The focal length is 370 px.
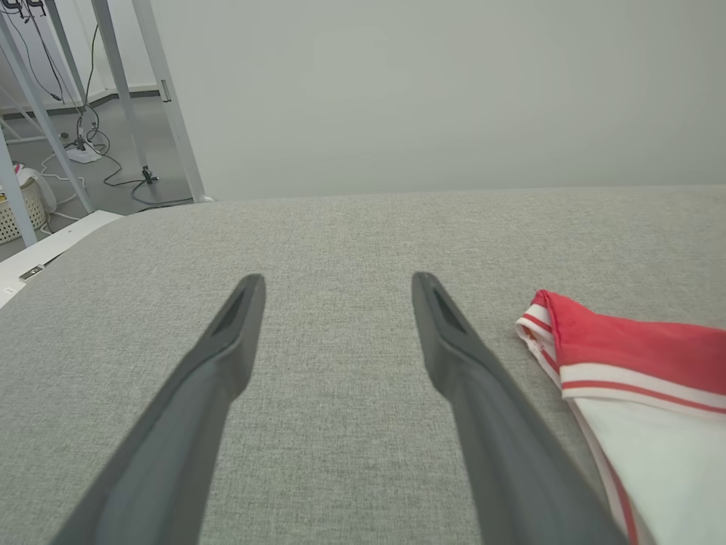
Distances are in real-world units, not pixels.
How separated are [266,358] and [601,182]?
57.4 centimetres

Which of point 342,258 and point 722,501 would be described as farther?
point 342,258

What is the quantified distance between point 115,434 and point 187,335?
70 mm

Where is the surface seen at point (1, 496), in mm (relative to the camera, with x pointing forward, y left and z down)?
(157, 176, 111)

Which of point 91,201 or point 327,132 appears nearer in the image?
point 327,132

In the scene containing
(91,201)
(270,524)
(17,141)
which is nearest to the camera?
(270,524)

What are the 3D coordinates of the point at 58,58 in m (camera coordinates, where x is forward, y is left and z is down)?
(1.991, 1.873, -1.324)

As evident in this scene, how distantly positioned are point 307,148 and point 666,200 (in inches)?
16.48

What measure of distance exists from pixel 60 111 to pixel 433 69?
2.812 m

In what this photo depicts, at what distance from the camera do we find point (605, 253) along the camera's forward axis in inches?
11.40

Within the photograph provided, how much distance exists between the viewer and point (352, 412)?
0.192 meters

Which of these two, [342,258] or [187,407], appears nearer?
[187,407]

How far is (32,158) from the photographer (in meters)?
1.638

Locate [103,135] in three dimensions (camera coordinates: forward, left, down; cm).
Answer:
(185.3, 142.5, -75.9)

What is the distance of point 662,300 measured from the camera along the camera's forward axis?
24.9 cm

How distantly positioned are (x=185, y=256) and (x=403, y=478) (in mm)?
247

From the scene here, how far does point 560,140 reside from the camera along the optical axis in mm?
532

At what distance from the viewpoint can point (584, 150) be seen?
54.3 centimetres

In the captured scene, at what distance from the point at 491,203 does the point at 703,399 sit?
216 mm

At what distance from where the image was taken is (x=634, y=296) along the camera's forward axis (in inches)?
9.93

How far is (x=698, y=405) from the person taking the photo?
0.626 ft

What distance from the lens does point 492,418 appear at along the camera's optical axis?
0.070m

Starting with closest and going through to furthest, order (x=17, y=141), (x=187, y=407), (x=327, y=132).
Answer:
(x=187, y=407) → (x=327, y=132) → (x=17, y=141)
